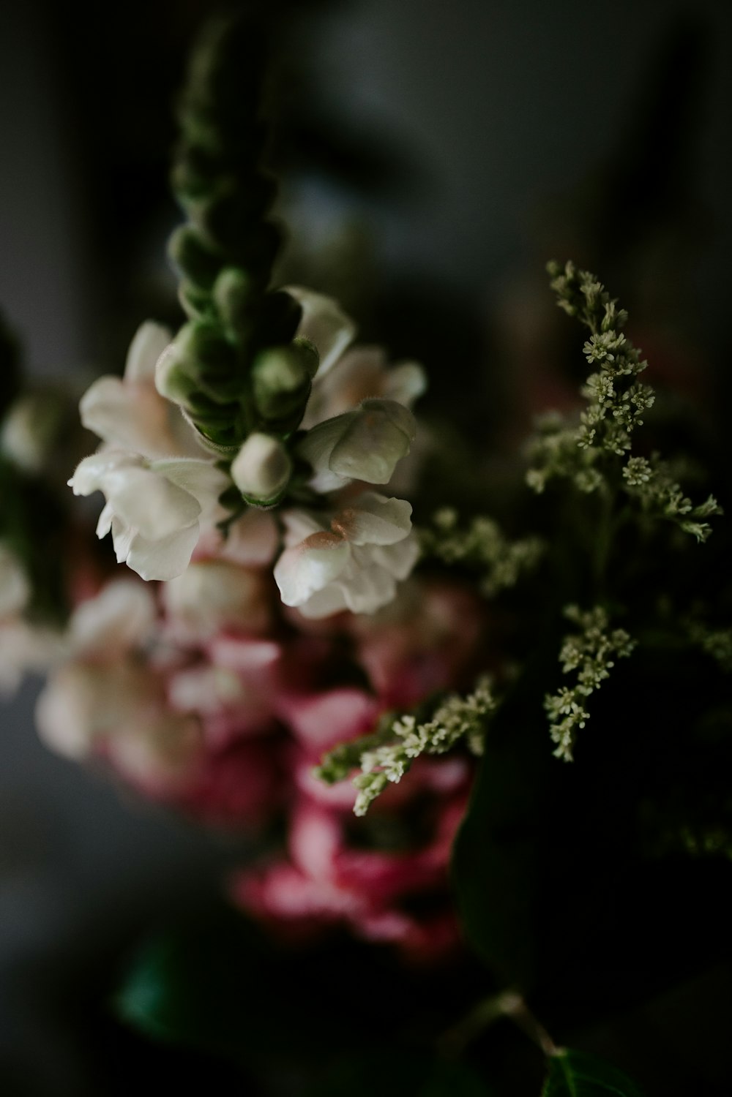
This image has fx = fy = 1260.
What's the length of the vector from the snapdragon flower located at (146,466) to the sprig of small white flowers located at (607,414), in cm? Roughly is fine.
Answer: distance from the snapdragon flower located at (146,466) to the sprig of small white flowers located at (607,414) is roughly 8 cm
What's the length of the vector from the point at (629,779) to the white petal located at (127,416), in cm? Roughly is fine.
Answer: distance from the point at (629,779) to the white petal located at (127,416) is roughly 11 cm
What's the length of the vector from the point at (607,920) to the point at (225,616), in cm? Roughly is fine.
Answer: distance from the point at (607,920) to the point at (225,616) is roughly 9 cm
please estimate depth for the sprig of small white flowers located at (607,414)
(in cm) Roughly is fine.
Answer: The estimated depth of the sprig of small white flowers located at (607,414) from the camera is 20 cm.
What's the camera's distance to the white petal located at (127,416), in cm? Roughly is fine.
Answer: The camera is separated from the white petal located at (127,416) by 22 cm.
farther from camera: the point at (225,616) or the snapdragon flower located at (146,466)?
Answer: Between the point at (225,616) and the snapdragon flower located at (146,466), the object deeper in the scene is the point at (225,616).
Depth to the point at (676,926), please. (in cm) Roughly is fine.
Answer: Measured from the camera, the point at (676,926) is 24 cm away.
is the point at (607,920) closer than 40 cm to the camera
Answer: yes
